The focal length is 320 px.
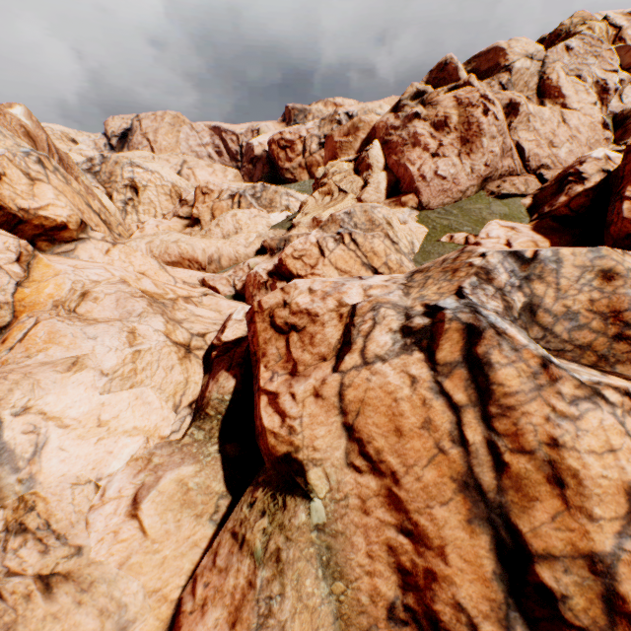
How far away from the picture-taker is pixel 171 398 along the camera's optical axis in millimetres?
9828

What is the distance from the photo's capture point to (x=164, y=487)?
7785 mm

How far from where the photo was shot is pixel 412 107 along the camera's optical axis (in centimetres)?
1989

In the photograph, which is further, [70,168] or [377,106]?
[377,106]

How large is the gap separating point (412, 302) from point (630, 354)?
3.98m

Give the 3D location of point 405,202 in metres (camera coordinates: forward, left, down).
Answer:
(17.44, -4.99, -6.24)

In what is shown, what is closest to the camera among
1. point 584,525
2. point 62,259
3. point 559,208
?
point 584,525

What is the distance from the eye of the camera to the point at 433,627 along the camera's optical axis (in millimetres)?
5523

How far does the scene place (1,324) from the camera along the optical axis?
33.1 feet

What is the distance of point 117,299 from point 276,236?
32.1ft

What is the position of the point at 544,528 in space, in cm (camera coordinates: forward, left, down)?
(507, -368, 343)

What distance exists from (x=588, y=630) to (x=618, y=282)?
5941 mm

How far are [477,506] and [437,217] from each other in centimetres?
1425

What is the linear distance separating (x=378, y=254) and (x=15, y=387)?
12.6 meters

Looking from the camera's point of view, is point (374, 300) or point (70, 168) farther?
point (70, 168)

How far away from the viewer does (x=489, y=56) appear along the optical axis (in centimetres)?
1998

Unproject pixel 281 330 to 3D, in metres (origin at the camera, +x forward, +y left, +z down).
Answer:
(8.72, 0.94, 0.42)

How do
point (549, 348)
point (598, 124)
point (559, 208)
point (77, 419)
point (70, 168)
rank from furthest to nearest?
1. point (70, 168)
2. point (598, 124)
3. point (559, 208)
4. point (77, 419)
5. point (549, 348)

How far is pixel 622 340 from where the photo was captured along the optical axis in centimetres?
588

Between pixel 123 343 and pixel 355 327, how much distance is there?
720cm

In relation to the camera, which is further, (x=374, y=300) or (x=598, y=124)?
(x=598, y=124)

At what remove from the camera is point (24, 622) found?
17.3 ft

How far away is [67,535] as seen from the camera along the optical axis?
22.7 feet
